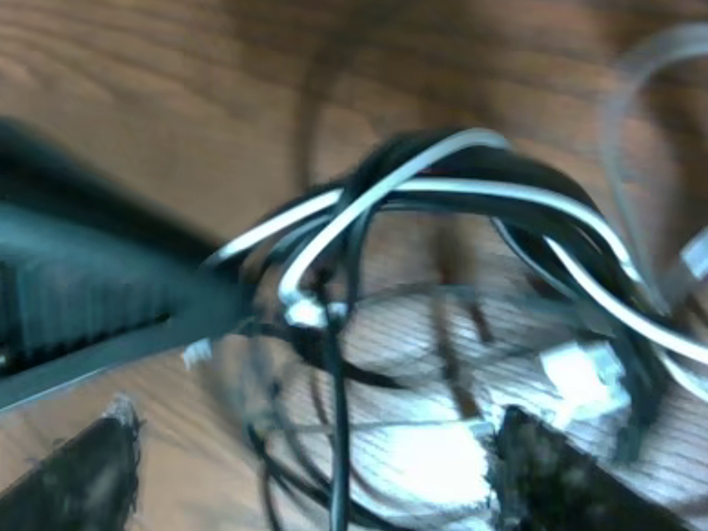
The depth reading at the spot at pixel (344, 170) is 256 millimeters.
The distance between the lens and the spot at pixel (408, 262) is 246 millimeters.
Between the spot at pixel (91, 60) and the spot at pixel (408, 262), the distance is 228 millimeters.
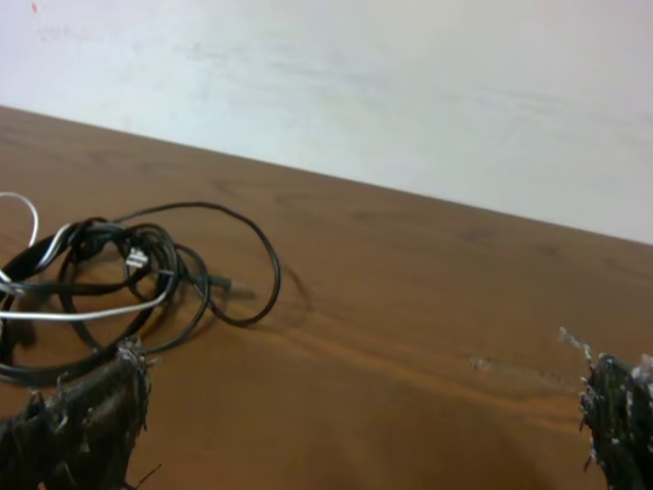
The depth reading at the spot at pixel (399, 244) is 489 millimeters.
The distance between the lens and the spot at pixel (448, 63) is 523 millimeters.
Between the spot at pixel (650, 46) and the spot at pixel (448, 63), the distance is 216 millimeters.
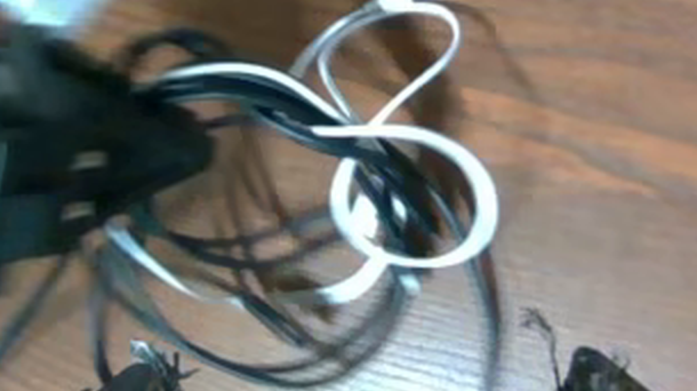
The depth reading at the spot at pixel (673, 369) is 288 millimeters.
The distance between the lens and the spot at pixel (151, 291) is 387 millimeters.
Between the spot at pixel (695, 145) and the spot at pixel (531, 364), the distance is 109 millimeters.
